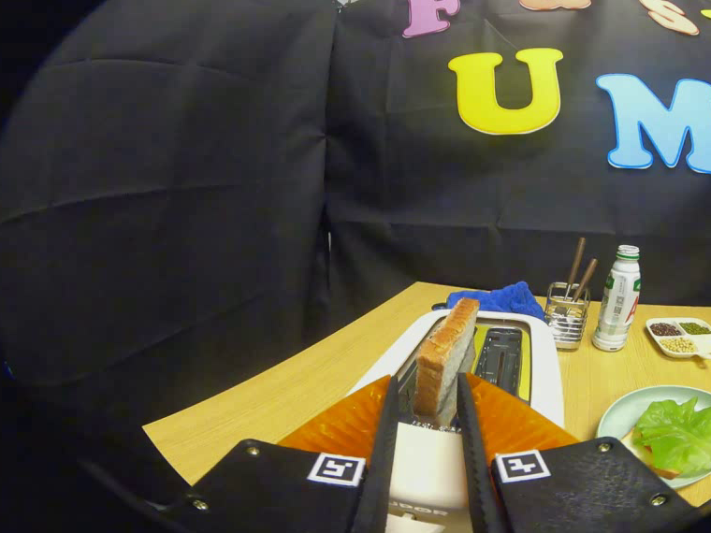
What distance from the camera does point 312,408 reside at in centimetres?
36.3

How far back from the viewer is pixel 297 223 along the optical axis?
101.2cm

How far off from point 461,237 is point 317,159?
586 mm

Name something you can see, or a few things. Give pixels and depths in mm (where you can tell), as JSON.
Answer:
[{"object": "white bottle", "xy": [618, 300], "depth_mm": 353}, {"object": "pale green plate", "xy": [618, 413], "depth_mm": 223}, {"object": "wooden table", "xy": [272, 395], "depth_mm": 394}, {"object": "white toaster", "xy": [543, 367], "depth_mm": 168}, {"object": "blue cloth", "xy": [500, 296], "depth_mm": 535}, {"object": "wire utensil holder", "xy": [568, 315]}]

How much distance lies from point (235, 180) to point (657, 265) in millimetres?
1153

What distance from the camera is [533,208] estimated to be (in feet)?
2.152

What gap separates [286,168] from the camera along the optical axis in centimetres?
93.1

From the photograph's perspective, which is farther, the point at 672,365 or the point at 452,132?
the point at 452,132

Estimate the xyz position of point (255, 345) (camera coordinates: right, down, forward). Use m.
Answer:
(-0.339, 0.292, 0.946)

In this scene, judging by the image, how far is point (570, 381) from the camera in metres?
0.338

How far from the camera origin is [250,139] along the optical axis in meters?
0.807

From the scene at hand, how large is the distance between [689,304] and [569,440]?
839 millimetres

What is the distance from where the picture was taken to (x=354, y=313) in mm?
1139

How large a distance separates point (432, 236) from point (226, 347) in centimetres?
73.5

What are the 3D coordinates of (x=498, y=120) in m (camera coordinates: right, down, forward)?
(0.351, -0.446, 0.654)

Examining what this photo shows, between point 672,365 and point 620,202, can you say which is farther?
point 620,202

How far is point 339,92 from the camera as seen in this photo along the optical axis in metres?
0.927

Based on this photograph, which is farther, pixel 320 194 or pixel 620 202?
pixel 320 194
